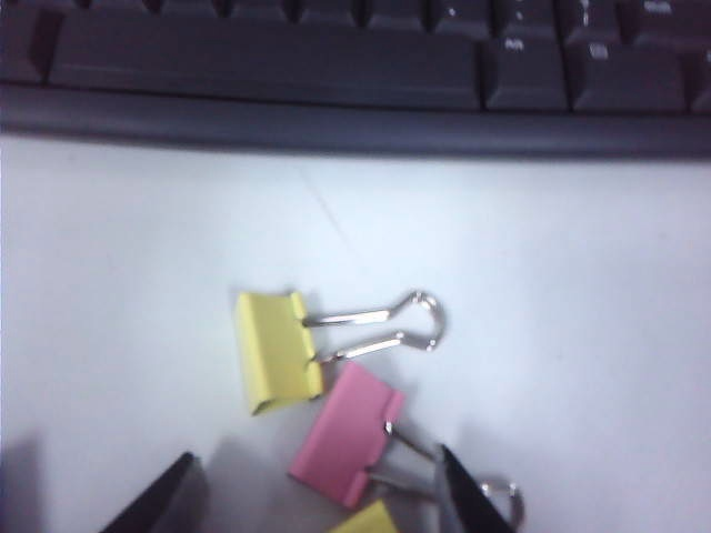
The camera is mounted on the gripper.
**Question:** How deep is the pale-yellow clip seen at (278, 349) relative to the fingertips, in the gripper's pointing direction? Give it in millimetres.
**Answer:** Roughly 11 mm.

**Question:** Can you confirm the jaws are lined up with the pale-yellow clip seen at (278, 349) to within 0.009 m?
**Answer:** no

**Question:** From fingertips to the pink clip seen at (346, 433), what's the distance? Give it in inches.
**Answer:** 0.5 in, roughly.

